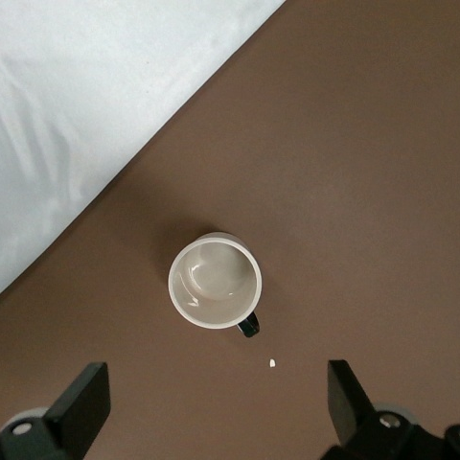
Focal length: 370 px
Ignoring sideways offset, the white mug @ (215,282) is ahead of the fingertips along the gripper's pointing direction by thirty centimetres.
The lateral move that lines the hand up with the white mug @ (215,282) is two centimetres to the left.
